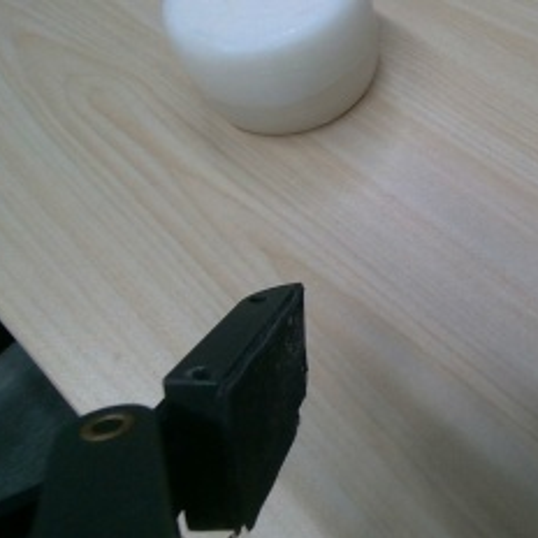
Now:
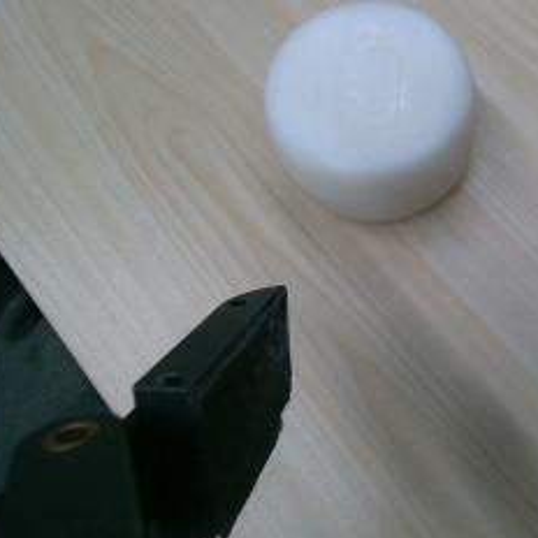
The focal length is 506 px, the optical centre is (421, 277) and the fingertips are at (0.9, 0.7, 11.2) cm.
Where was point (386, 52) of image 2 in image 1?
out of view
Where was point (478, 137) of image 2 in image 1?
[386, 51]
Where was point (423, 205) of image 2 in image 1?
[336, 112]
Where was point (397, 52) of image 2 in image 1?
out of view
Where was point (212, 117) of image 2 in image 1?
[131, 74]
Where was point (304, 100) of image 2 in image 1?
[197, 2]
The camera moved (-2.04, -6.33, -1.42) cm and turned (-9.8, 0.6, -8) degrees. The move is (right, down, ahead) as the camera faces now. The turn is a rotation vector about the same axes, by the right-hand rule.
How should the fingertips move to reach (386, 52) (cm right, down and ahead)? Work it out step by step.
Same point in image 1: out of view, so can't triangulate
Estimated depth ≈ 15.1 cm
Right of the camera = (x − centre x) × depth / focal length = (386 − 421) × 15.1 / 506 = -1.0 cm
Down from the camera = (y − centre y) × depth / focal length = (52 − 277) × 15.1 / 506 = -6.7 cm
From the fingertips = (right, down, depth) − fingertips = (-1.0, -6.7, 15.1) − (0.9, 0.7, 11.2) = (-1.9, -7.4, 3.9) cm
Would closing now pinch that exact spot? no
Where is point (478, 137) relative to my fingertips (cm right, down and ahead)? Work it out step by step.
Same point in image 1: (386, 51)
Lens distortion: small
Corrected for the turn = (386, 51) rotated by (9.8, -0.6, 8) degrees = (418, -66)
Parallax in y = -66 − 137 = -203 px
Pixels from centre = -66 − 277 = -343 px
Depth = (focal length × move down − pixels from centre × move ahead) / parallax = (506 × (-6.33) − (-343) × (-1.42)) / (-203) = (-3202.98 − 487.06) / (-203) = -3690.04 / (-203) = 18.2 cm
Right of the camera = (x − centre x) × depth / focal length = (478 − 421) × 18.2 / 506 = 2.1 cm
Down from the camera = (y − centre y) × depth / focal length = (137 − 277) × 18.2 / 506 = -5.0 cm
From the fingertips = (right, down, depth) − fingertips = (2.1, -5.0, 18.2) − (0.9, 0.7, 11.2) = (1.2, -5.7, 7.0) cm
Would closing now pinch that exact spot? no
